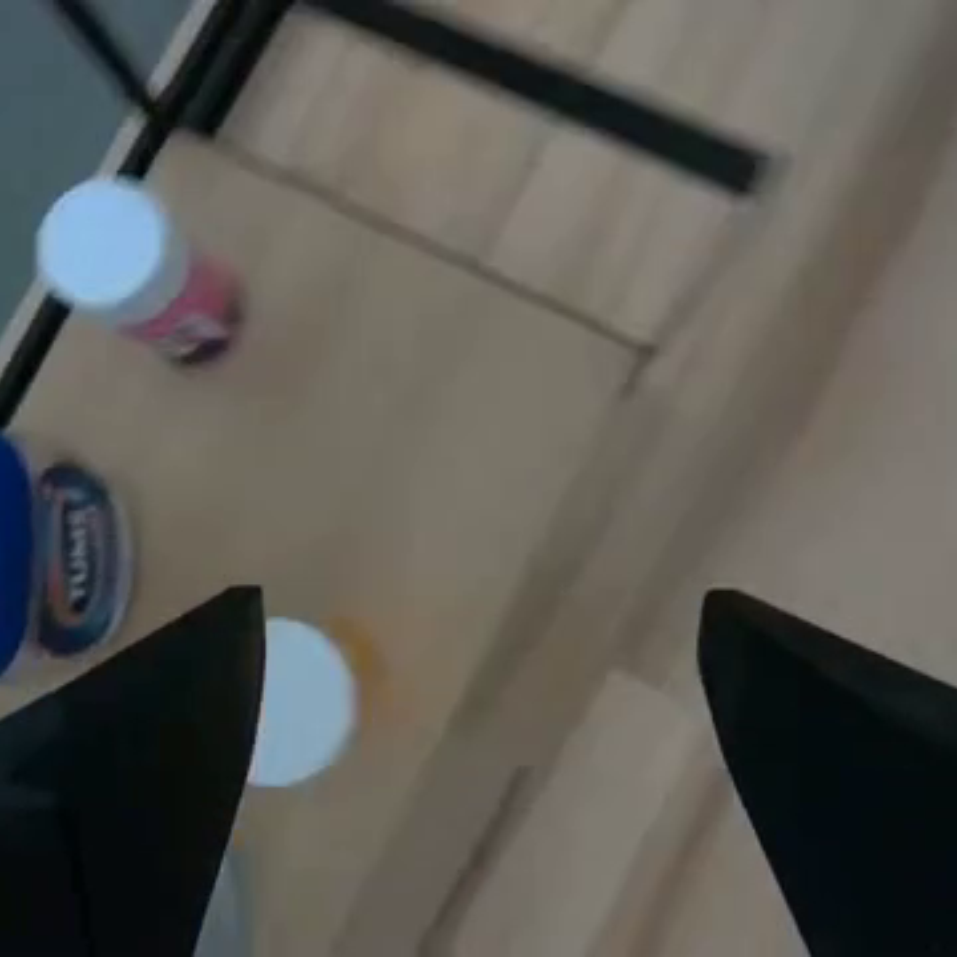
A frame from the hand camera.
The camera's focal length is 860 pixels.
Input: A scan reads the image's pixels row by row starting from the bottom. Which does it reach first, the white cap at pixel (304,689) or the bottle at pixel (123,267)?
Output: The white cap.
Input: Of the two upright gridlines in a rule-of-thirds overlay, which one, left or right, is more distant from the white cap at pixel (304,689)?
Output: Right.
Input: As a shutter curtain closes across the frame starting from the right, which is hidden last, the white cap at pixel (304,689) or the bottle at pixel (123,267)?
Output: The bottle.
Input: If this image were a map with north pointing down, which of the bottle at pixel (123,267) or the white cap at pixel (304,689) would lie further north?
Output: The white cap.
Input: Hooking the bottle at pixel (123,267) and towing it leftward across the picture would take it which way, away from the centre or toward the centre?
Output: Away from the centre.
